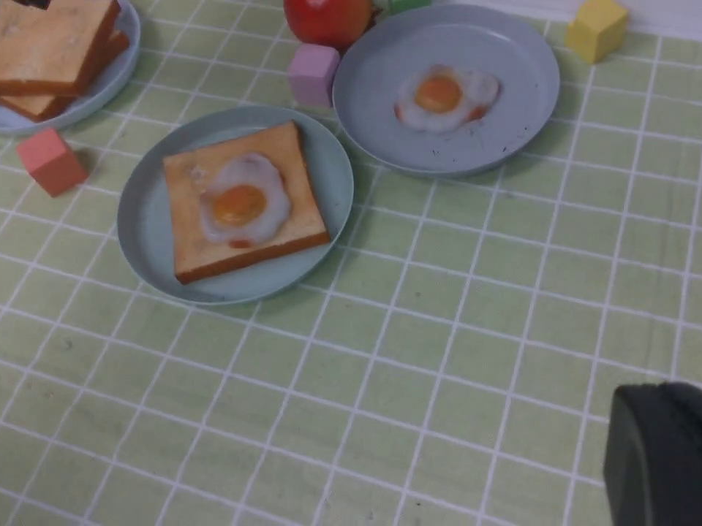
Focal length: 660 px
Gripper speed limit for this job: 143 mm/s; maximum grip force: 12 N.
**Question:** Can you measure the pale teal-green plate at column 142, row 220 to the surface at column 493, row 71, in mm? Reply in plain English.
**Answer:** The pale teal-green plate at column 142, row 220 and the surface at column 493, row 71 are 318 millimeters apart.

**Question:** Depth comparison between the pale teal-green plate at column 142, row 220 and the surface at column 561, row 440: which is farther? Reply in plain English.
**Answer:** Measured from the camera, the farther of the pale teal-green plate at column 142, row 220 and the surface at column 561, row 440 is the pale teal-green plate at column 142, row 220.

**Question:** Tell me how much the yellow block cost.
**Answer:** Can't tell from the photo.

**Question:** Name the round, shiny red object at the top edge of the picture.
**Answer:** It looks like a red fruit, possibly an apple or a pomegranate.

**Question:** Are the camera and the fried egg at column 241, row 204 less than 790 millimeters apart? Return a boolean.
**Answer:** true

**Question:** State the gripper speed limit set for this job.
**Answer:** The gripper speed limit is 143 mm/s.

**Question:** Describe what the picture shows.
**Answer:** A green tablecloth with a white grid holds plates of toast and fried eggs, a red fruit and several small coloured blocks, with dark gripper parts at the edges.

